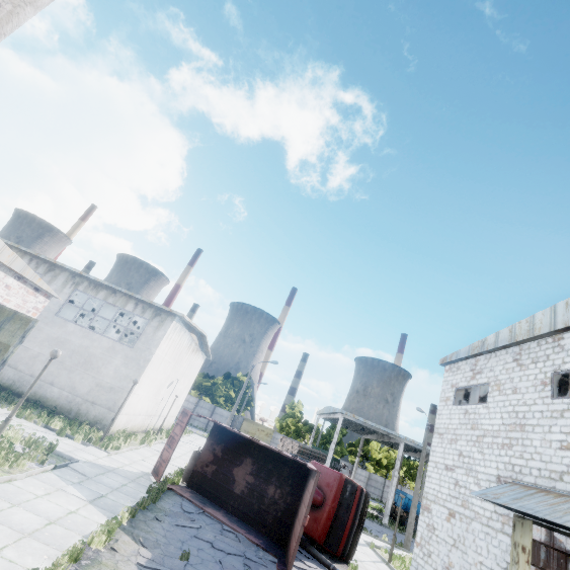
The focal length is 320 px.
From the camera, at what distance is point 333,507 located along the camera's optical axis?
14.4 m

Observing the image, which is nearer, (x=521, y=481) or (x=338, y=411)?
(x=521, y=481)

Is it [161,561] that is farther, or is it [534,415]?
[534,415]

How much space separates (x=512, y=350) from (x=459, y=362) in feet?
14.0

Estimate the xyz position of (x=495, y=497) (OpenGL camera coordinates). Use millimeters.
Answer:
(7102, -7121, -10873)

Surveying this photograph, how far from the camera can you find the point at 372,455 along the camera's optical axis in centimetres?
6090

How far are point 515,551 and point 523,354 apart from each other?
7191mm

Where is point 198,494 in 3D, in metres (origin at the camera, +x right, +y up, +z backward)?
(-3.88, -9.48, -15.11)

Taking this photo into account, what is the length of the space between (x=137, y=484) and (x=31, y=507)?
5.56m

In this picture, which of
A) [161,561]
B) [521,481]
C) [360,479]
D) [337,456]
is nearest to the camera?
[161,561]

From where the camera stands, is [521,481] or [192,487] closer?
[521,481]

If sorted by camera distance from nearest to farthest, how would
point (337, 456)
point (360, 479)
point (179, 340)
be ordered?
point (179, 340) < point (360, 479) < point (337, 456)

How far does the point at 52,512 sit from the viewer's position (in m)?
8.60

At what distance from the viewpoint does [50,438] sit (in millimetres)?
14390

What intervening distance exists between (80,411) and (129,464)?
6127 mm

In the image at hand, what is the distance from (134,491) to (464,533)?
13398 mm

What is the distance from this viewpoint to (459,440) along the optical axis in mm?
16069

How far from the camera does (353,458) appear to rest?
2337 inches

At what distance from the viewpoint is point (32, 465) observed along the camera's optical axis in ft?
36.0

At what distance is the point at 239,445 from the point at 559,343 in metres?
14.3

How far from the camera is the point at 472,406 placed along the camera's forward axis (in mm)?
16081

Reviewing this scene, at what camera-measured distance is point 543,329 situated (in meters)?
13.0

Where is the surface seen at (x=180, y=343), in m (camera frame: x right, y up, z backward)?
(-8.14, -4.53, -25.85)
